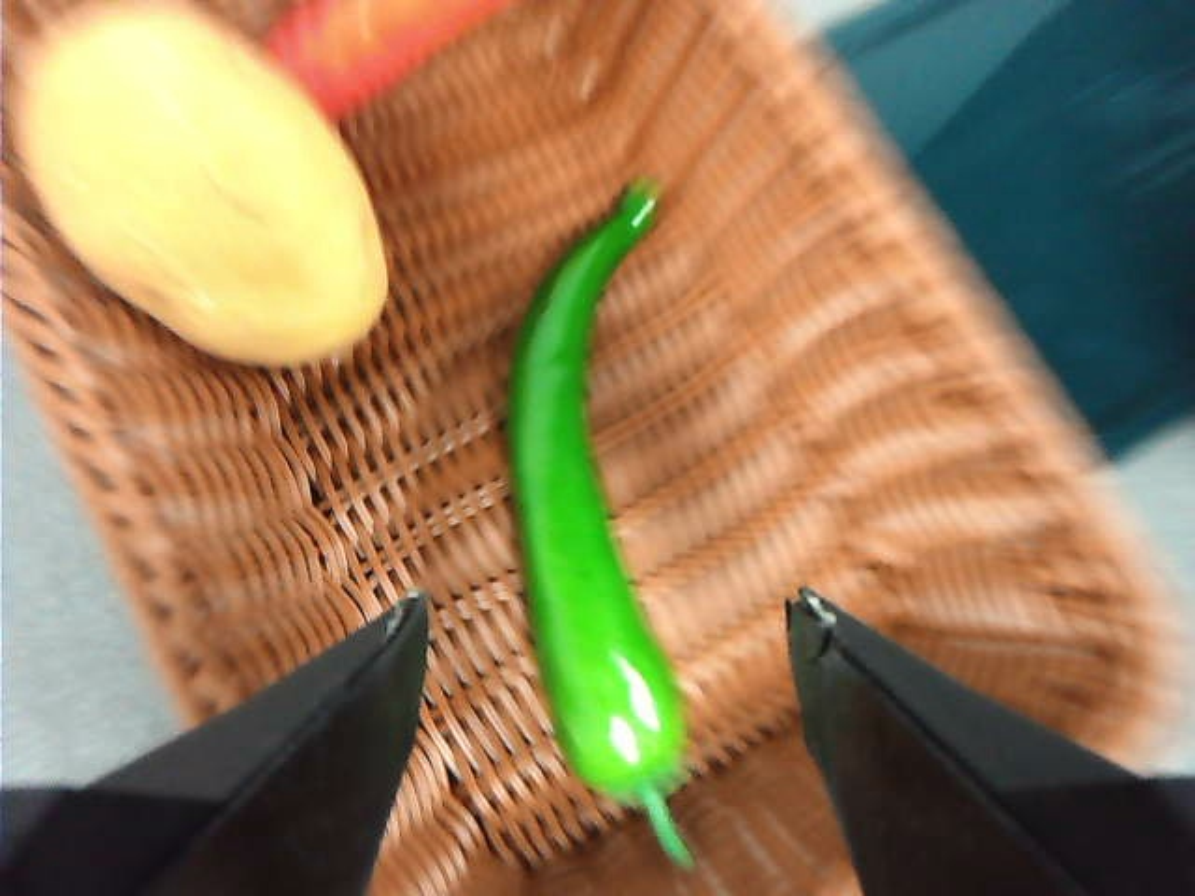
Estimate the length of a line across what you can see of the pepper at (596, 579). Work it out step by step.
True span ≈ 15.2 cm
Edges: (578, 239), (609, 798)
Span in pixels = √((609 - 578)² + (798 - 239)²) = 560 px
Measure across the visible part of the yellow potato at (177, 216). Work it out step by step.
True span ≈ 6.5 cm
Edges: (114, 290), (292, 82)
Span in pixels = √((292 - 114)² + (290 - 82)²) = 274 px
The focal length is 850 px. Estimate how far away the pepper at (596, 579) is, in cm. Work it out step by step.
Depth = focal length · true span / span in pixels = 850 · 15.2 / 560 = 23.1 cm
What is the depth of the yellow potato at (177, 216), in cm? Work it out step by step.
Depth = focal length · true span / span in pixels = 850 · 6.5 / 274 = 20.2 cm
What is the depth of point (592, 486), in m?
0.220
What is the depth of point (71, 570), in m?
0.241
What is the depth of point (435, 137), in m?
0.263
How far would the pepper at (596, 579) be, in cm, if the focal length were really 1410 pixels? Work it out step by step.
Depth = focal length · true span / span in pixels = 1410 · 15.2 / 560 = 38.3 cm
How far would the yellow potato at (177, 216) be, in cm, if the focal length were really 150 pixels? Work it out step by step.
Depth = focal length · true span / span in pixels = 150 · 6.5 / 274 = 3.6 cm
